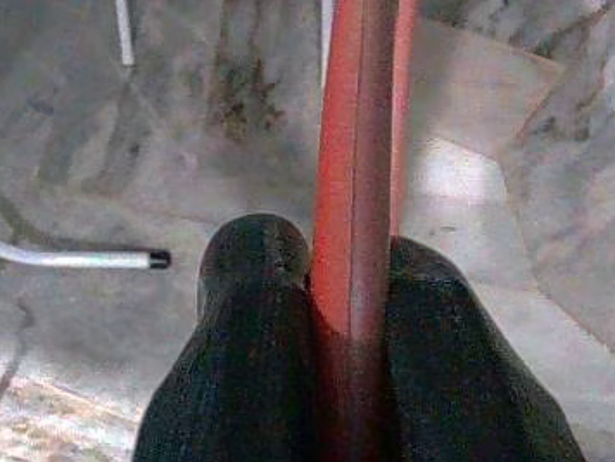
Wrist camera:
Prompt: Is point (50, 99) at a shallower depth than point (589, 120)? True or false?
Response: False.

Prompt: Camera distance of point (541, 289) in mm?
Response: 894

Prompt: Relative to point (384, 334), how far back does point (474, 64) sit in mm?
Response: 1047

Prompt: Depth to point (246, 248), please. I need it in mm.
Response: 81

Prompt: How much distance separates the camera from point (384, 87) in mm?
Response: 80

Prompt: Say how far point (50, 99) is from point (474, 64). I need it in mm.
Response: 760

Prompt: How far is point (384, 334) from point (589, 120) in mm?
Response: 1042

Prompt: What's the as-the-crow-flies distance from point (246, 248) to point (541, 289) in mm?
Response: 870

